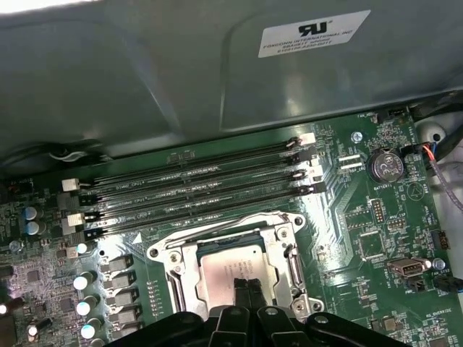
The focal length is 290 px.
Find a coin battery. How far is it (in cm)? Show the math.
Location: (383, 165)
Edges: (366, 167), (402, 164)
Span in pixels = √((402 − 366)² + (167 − 164)²) = 36 px
Physical span ≈ 2.3 cm
Depth = focal length × physical span ÷ span in pixels = 290 × 2.3 ÷ 36 = 18.5 cm
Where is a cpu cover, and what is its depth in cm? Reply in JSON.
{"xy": [187, 269], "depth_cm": 17.4}
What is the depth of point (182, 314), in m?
0.106
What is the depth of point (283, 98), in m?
0.141
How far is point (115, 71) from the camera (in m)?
0.085
